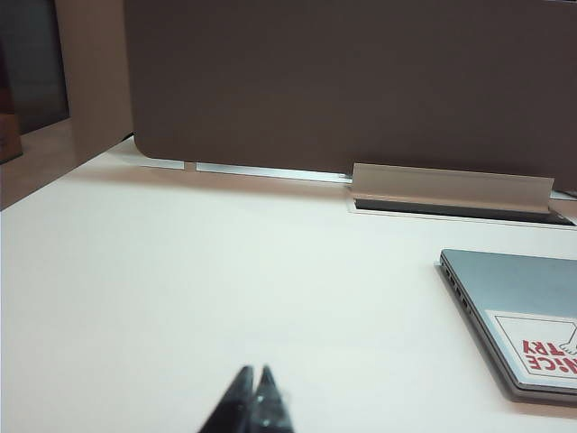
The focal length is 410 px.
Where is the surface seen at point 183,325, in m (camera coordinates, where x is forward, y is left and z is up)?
(0.386, 0.106, -0.101)

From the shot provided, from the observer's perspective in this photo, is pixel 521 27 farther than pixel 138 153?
No

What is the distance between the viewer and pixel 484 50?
69.1 centimetres

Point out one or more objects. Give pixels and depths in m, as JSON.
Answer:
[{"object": "laptop", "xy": [514, 325], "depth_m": 0.389}]

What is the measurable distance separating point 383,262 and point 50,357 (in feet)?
1.214

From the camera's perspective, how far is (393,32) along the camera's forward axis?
683 millimetres

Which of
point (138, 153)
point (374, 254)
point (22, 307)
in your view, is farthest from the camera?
point (138, 153)

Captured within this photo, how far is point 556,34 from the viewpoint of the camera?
0.678 metres

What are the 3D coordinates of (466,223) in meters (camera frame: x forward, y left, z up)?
(0.666, -0.276, -0.009)

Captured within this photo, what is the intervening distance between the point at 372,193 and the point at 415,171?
8.5 centimetres

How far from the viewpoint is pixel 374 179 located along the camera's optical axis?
0.758 meters

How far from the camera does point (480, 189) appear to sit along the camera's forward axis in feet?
2.490

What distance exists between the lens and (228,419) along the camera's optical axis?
7.9cm

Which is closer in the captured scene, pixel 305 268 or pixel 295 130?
pixel 305 268

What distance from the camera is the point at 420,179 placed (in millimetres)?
754

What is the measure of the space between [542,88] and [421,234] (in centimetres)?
36.1

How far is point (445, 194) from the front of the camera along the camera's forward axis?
0.763 metres

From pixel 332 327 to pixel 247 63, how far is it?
0.503 m
